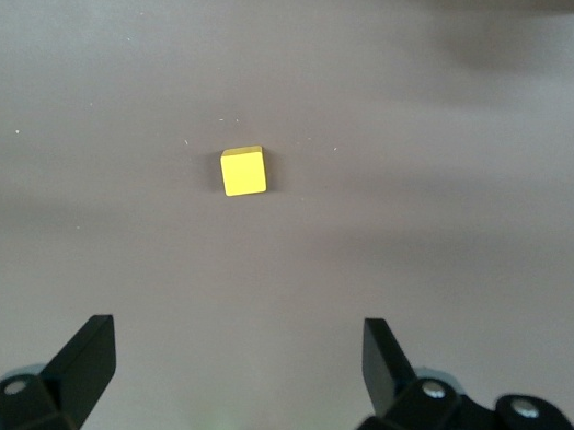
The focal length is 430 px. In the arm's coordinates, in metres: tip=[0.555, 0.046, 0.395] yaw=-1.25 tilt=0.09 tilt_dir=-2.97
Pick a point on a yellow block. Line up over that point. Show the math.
Yellow block: pixel (242, 162)
Where the gripper would land: (262, 164)
Offset right in the image ≈ -0.024 m
Offset up in the image ≈ 0.003 m
Image right, in the arm's axes = (cos(yaw), sin(yaw)) = (cos(-1.25), sin(-1.25)) = (0.315, -0.949)
Image up, in the arm's axes = (-sin(yaw), cos(yaw)) = (0.949, 0.315)
Move = offset right × image right + offset up × image up = -0.024 × (0.315, -0.949) + 0.003 × (0.949, 0.315) = (-0.005, 0.024) m
Target = tip + move = (0.555, 0.046) + (-0.005, 0.024) = (0.550, 0.070) m
Distance to move = √((-0.005)² + 0.024²) = 0.025 m
Already lined up (within 0.02 m)? 0.025 ≥ 0.02, so no
